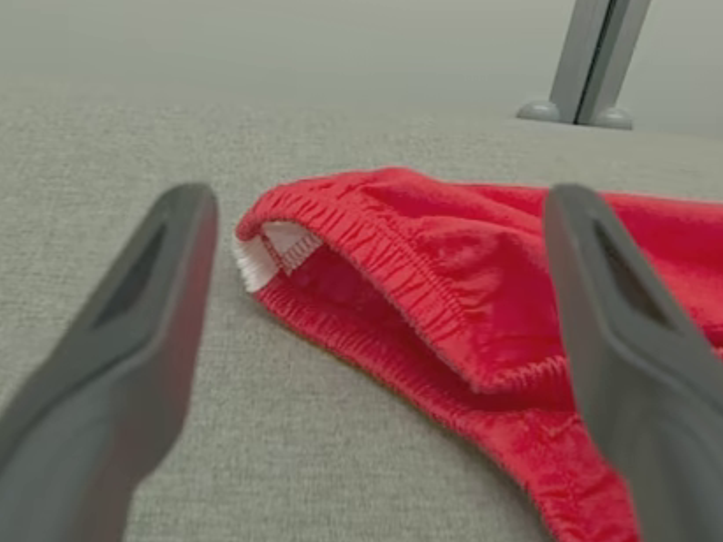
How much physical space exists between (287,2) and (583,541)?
1.872ft

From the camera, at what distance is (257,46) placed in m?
0.726

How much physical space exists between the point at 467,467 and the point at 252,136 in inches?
8.21

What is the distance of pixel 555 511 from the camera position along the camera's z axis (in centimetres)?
23.1

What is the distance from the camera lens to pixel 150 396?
8.1 centimetres

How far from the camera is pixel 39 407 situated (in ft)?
0.247

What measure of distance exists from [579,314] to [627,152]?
374 mm

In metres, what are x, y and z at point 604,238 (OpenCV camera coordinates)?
(0.026, -0.004, 0.093)

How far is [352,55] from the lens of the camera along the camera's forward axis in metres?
0.732

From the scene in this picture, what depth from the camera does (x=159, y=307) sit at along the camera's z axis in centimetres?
8.5

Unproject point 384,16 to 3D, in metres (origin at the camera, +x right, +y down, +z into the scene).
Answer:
(0.019, -0.216, 0.709)

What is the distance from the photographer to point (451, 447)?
261 millimetres

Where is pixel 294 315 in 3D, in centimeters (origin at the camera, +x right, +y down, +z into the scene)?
(-2.1, 1.4, 28.7)

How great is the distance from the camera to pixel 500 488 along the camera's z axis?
25.2 cm

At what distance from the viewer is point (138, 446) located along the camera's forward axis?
8.0 cm
